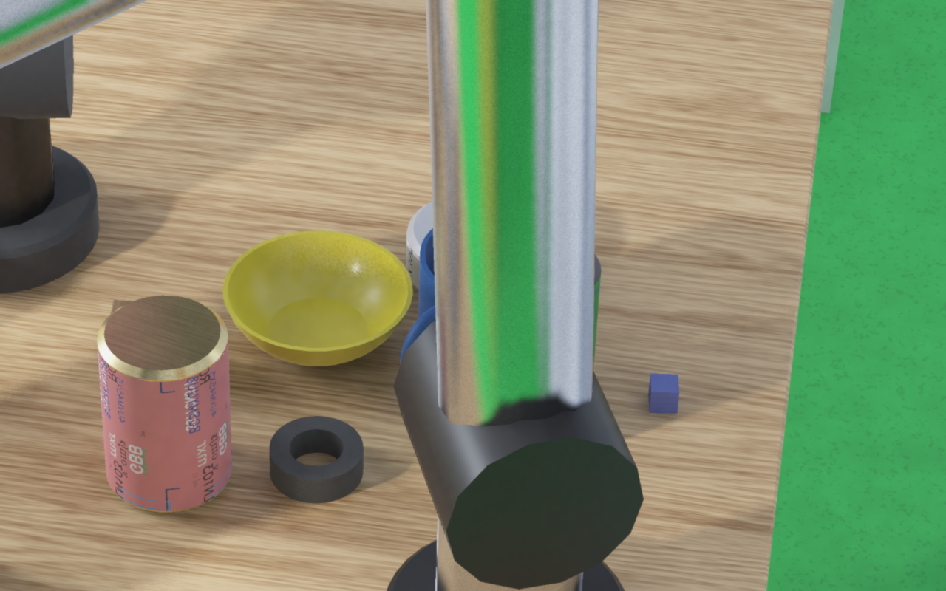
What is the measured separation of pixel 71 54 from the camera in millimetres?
1813

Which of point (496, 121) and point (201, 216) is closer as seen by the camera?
point (496, 121)

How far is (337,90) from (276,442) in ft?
1.266

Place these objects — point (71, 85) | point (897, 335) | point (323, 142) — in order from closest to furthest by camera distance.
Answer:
point (71, 85), point (323, 142), point (897, 335)

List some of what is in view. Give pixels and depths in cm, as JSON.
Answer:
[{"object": "can", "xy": [165, 402], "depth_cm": 162.8}]

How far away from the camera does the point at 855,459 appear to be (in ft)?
9.534

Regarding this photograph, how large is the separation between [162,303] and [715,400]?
1.155 ft

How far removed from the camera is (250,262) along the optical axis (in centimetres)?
181.9

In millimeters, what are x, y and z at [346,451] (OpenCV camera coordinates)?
(-75, 92, 1705)

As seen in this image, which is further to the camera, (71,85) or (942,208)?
(942,208)

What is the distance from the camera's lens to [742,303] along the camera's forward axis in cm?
185.2

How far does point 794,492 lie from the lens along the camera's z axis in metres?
2.866

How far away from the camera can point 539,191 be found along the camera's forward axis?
135.5 cm

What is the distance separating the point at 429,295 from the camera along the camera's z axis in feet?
5.690

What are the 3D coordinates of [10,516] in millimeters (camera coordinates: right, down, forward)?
(-269, 128, 1682)

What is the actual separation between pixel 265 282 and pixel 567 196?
1.622 feet

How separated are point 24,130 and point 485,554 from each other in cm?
48.9

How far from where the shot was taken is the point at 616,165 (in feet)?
6.435
